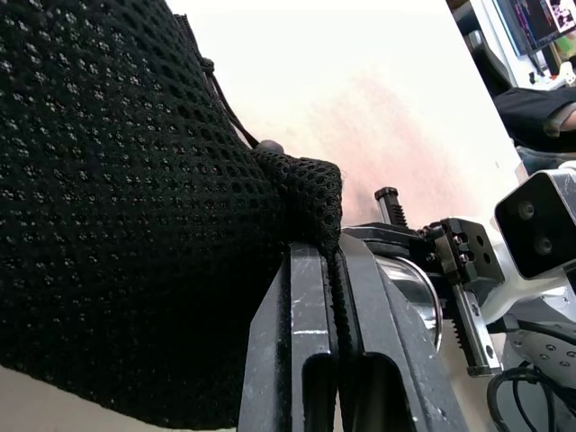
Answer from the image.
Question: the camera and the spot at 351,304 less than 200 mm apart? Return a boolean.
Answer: true

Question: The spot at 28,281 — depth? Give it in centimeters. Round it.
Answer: 7 cm

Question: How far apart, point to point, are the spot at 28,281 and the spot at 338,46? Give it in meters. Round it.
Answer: 0.26 m

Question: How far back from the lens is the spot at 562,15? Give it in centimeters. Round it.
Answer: 112 cm

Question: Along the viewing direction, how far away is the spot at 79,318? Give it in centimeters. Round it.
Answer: 8 cm

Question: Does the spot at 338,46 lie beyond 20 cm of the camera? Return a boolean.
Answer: true

